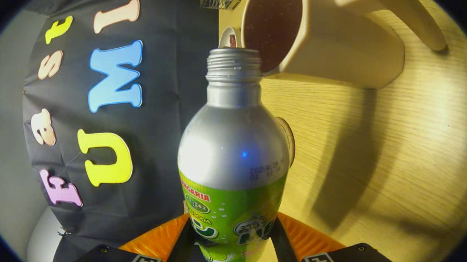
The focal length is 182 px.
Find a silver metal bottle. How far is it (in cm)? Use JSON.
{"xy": [234, 148], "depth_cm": 7.8}
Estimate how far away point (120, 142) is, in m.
0.69
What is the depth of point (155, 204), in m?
0.80
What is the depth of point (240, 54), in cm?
7.4
